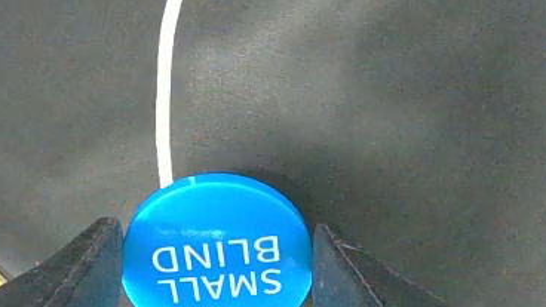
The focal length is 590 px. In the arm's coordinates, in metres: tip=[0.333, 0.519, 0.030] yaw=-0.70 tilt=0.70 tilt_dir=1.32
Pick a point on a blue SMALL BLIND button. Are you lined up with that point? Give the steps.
Blue SMALL BLIND button: at (218, 246)
Spot straight below the gripper: (218, 236)
Error right in the picture ≈ 0.003 m
Error up in the picture ≈ 0.000 m
Picture right, in the arm's axes = (cos(yaw), sin(yaw)) = (cos(-0.70), sin(-0.70)) = (0.765, -0.644)
Picture up, in the arm's axes = (-sin(yaw), cos(yaw)) = (0.644, 0.765)
Move = error right * picture right + error up * picture up = 0.003 * (0.765, -0.644) + 0.000 * (0.644, 0.765) = (0.002, -0.002) m
Goal = tip + move = (0.333, 0.519) + (0.002, -0.002) = (0.335, 0.517) m
Length of the move = sqrt(0.002^2 + (-0.002)^2) = 0.003 m
Lined up (within 0.02 m)? 0.003 < 0.02, so yes
